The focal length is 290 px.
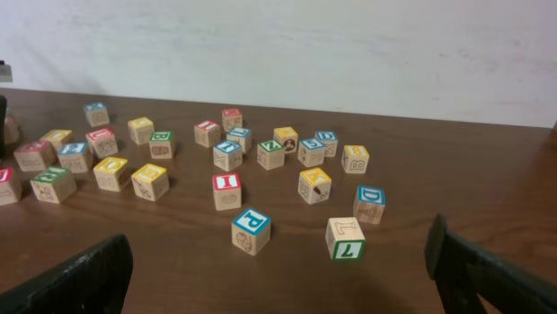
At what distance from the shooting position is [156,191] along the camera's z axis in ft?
1.153

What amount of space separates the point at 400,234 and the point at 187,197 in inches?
10.08

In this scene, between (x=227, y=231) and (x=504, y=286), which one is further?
(x=227, y=231)

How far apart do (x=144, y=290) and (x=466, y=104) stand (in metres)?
0.651

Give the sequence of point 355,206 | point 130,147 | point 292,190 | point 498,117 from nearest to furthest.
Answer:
point 355,206, point 292,190, point 130,147, point 498,117

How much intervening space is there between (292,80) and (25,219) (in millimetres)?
465

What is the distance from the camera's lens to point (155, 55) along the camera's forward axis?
0.572 metres

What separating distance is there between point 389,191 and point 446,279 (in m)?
0.328

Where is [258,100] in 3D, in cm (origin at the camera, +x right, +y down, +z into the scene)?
(-4.2, -11.8, 61.4)

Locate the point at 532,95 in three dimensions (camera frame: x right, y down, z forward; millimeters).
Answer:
(510, -123, 587)

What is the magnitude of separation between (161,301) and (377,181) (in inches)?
12.12

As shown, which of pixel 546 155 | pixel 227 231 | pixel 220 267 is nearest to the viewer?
pixel 220 267

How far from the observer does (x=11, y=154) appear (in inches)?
16.59

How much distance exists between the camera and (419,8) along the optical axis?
0.511 metres

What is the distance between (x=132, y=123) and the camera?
45.4 centimetres

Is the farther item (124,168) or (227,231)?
(124,168)

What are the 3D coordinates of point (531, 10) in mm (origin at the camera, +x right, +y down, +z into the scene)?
(440, -255, 507)

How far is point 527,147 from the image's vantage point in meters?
0.539

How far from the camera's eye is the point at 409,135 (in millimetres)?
549

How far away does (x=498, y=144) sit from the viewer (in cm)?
53.9

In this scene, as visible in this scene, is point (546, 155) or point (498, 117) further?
point (498, 117)

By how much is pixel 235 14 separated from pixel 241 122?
201 millimetres

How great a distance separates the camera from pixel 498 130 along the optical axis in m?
0.593
